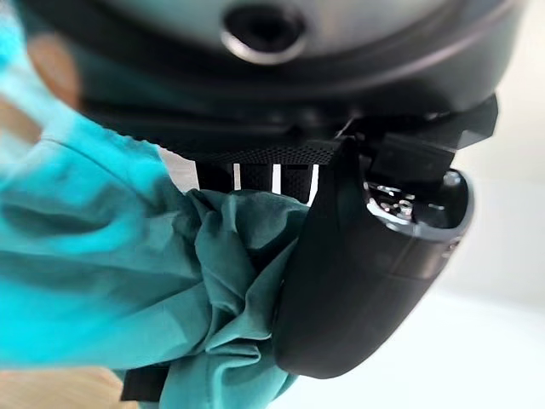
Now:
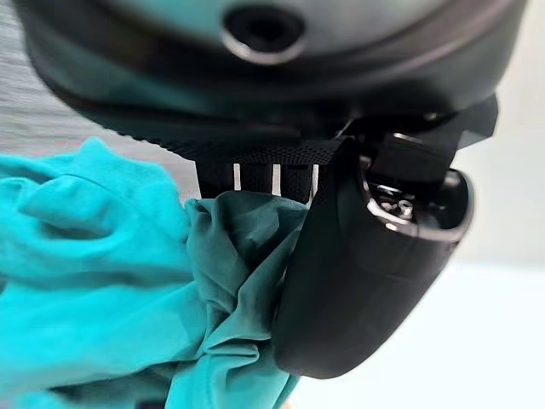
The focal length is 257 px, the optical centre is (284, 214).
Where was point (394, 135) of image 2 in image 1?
on the gripper
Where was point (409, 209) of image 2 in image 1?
on the gripper
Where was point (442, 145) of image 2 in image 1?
on the gripper
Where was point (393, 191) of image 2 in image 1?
on the gripper
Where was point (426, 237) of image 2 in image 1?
on the gripper
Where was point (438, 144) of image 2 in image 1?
on the gripper
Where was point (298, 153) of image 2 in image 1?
on the gripper
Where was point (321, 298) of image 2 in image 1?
on the gripper
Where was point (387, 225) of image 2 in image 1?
on the gripper
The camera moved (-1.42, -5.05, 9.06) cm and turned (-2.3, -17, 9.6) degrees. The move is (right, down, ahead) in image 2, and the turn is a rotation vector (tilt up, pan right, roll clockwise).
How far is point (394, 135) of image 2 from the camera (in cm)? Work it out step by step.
In image 1: it moves with the camera, so can't triangulate
Depth by eye: about 5.8 cm
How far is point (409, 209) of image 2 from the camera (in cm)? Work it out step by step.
In image 1: it moves with the camera, so can't triangulate
Depth by eye: about 6.1 cm
